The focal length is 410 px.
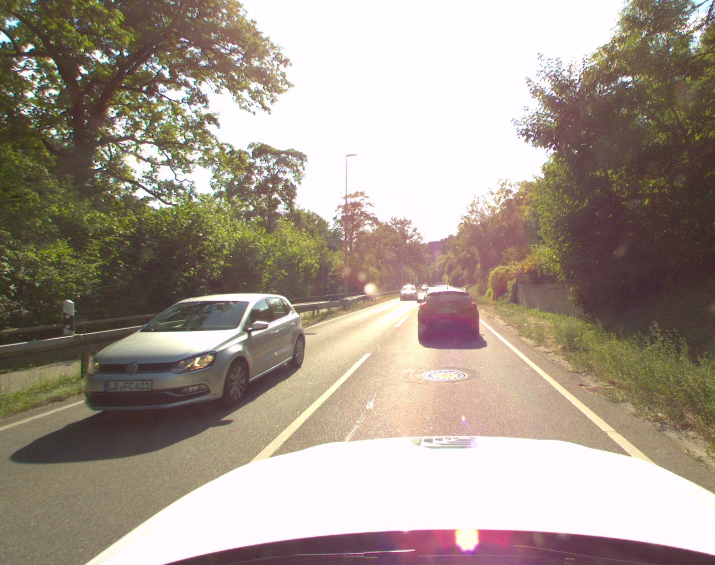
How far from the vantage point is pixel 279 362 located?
765cm

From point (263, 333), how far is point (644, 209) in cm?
1021

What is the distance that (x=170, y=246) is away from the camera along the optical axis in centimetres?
1582

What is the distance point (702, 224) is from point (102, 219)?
1782 cm

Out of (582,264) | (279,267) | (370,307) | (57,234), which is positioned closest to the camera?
(582,264)

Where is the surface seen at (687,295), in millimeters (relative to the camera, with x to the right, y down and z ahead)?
(7504, 301, 8034)

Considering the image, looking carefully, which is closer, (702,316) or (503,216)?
(702,316)

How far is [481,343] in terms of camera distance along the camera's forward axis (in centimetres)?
1011

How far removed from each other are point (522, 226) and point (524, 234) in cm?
136

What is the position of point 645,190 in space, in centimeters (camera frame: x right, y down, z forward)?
(822, -261, 1028)

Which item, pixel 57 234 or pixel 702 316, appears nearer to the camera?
pixel 702 316

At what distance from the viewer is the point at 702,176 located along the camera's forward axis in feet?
27.8

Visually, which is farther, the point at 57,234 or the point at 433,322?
the point at 57,234

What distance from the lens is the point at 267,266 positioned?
71.9 ft

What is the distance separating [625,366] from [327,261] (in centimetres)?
2844

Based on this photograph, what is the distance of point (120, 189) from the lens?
2458 centimetres

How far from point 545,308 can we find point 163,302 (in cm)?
1558

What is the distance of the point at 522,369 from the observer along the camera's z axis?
22.4ft

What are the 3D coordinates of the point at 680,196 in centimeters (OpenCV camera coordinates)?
(814, -215, 891)

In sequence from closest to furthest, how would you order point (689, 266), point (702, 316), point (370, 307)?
point (702, 316) → point (689, 266) → point (370, 307)

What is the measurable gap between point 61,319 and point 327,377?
7703 mm

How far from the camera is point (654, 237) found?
9.01 m

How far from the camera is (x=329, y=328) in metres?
10.2
